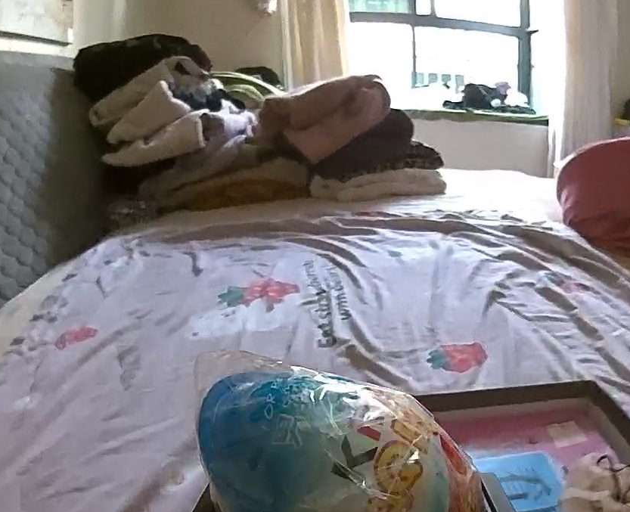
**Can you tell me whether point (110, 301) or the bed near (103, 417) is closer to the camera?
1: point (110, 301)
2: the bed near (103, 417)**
2: the bed near (103, 417)

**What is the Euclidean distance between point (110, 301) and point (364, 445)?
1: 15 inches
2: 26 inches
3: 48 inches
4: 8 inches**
2: 26 inches

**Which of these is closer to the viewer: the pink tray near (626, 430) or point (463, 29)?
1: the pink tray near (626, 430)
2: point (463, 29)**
1: the pink tray near (626, 430)

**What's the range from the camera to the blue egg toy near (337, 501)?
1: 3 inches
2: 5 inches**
1: 3 inches

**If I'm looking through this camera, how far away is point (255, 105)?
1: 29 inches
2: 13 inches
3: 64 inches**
3: 64 inches

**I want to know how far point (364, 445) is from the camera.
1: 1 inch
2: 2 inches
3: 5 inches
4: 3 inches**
4: 3 inches

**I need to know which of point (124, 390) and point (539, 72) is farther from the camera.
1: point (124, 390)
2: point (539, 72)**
2: point (539, 72)

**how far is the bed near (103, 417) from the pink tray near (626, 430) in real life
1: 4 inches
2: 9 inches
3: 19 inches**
3: 19 inches

